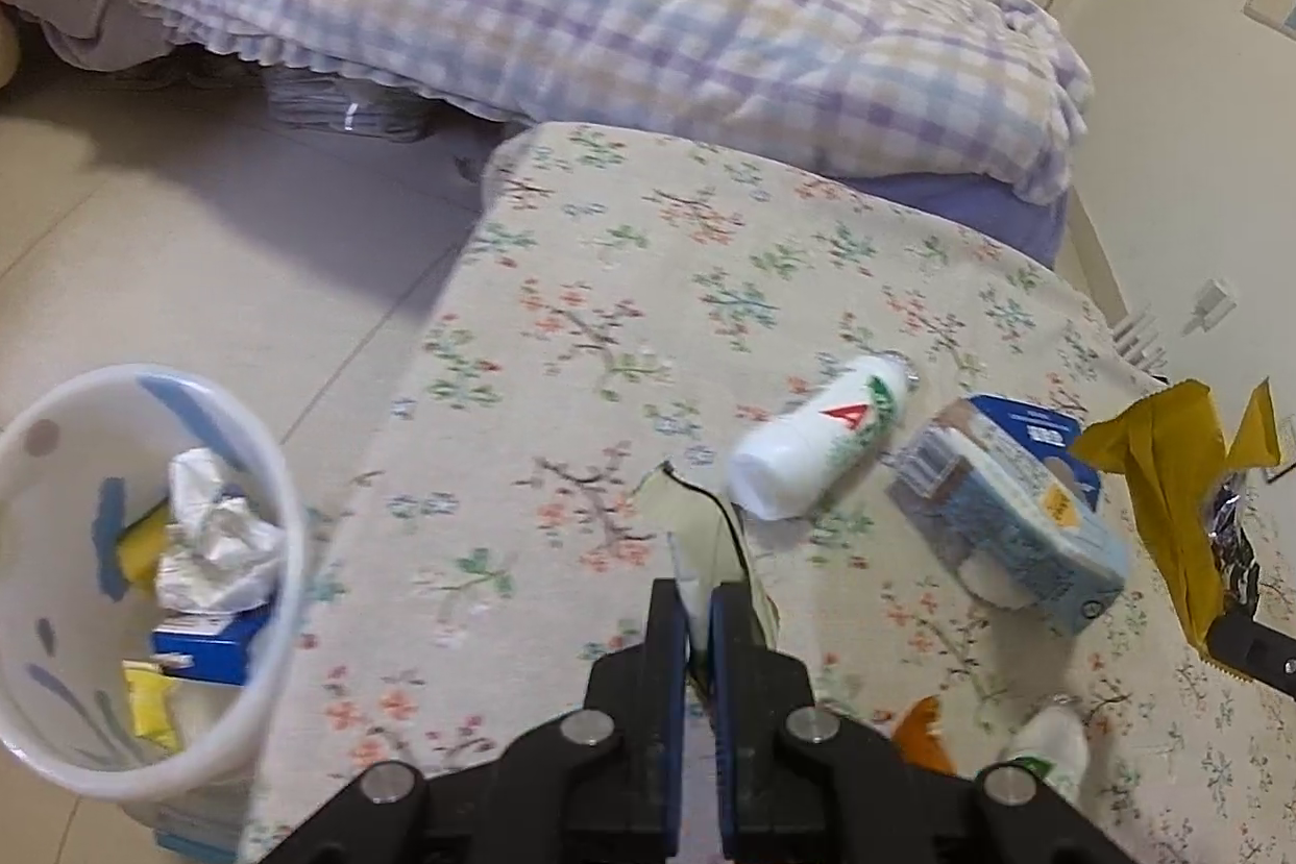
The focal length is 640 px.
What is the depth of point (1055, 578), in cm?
24.0
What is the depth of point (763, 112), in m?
0.43
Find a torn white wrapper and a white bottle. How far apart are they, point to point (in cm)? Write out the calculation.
Torn white wrapper: pixel (222, 564), depth ≈ 23.2 cm
White bottle: pixel (796, 455), depth ≈ 24.1 cm
Gap in the image plane ≈ 26.0 cm
Depth gap = 24.1 − 23.2 = 0.9 cm
Total distance = √(gap in the image plane² + depth gap²) = √(26.0² + 0.9²) = 26.0 cm
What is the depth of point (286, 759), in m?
0.16
